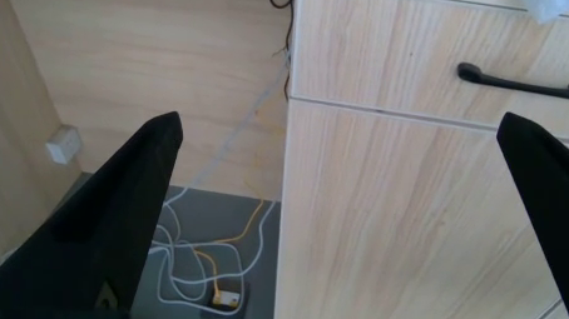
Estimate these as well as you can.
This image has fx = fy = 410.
What is the distance between the camera and the black handle at [528, 84]? I need it in mm. Reply in plain English.
Roughly 358 mm.
Find the real distance, not the image one, between the plug at [219, 297] and the black handle at [528, 84]. I need it in mm. Reply in plain English.
roughly 961 mm
how far apart the point at [224, 118] and the point at [341, 50]
I need it in mm. Reply in plain English.
It's about 773 mm.
How far into the scene is the point at [224, 118], counting from the camera? I need it in mm. Reply in plain English.
The depth is 1120 mm.
Depth of the plug at [219, 297] from the viewer? I need it in mm. Reply in plain English.
Depth: 1123 mm.
Tell me the distance from the camera to the point at [341, 50]. I need it in mm. Reply in plain English.
Roughly 377 mm.
What distance separates the point at [545, 29] from the point at [193, 8]? I need it in mm. Reply in plain English.
My estimate is 741 mm.
